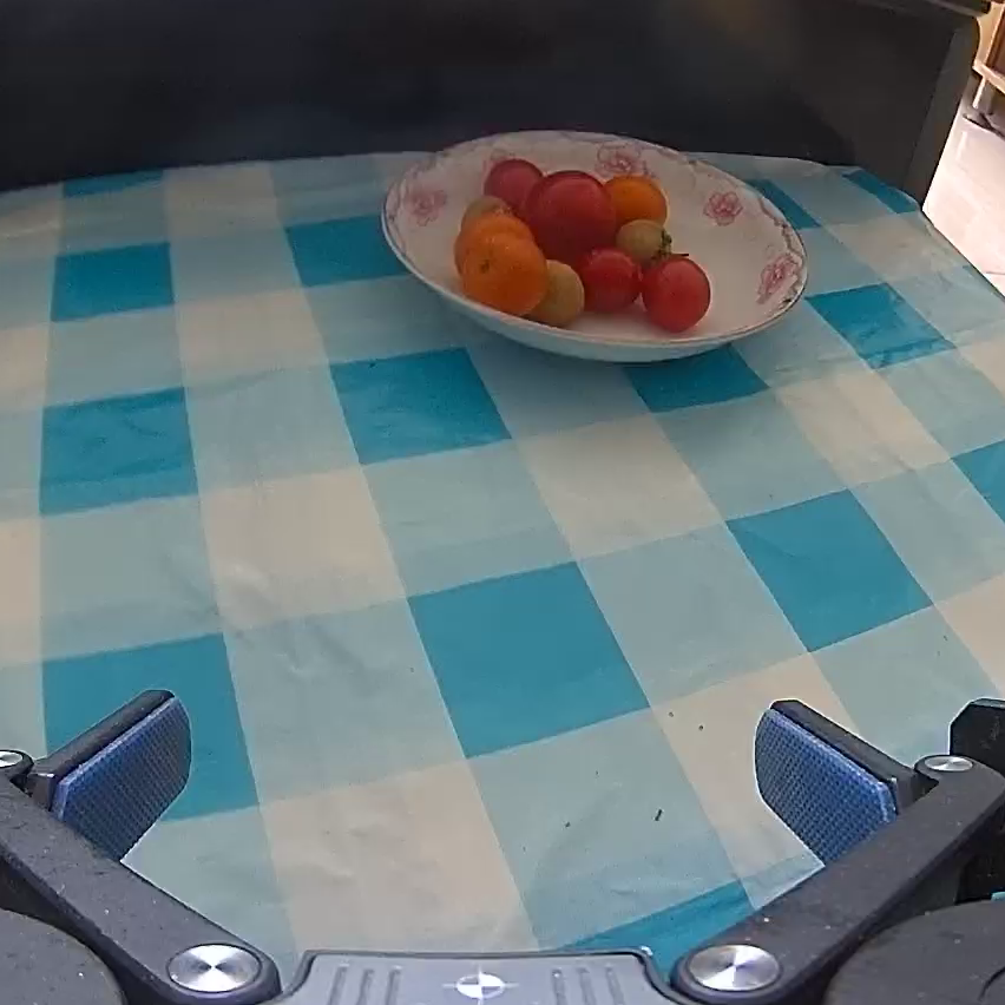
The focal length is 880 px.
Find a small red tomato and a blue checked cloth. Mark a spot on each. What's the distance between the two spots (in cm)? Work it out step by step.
Small red tomato: pixel (674, 284), depth: about 33.4 cm
Blue checked cloth: pixel (478, 610), depth: about 25.9 cm
Difference across the image: about 14.1 cm
Depth difference = 33.4 - 25.9 = 7.5 cm
Distance = sqrt(difference across the image^2 + depth difference^2) = sqrt(14.1^2 + 7.5^2) = 16.0 cm
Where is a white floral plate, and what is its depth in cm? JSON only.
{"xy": [720, 221], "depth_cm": 39.3}
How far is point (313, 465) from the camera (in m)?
0.292
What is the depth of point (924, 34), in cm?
42.9
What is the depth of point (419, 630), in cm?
25.3
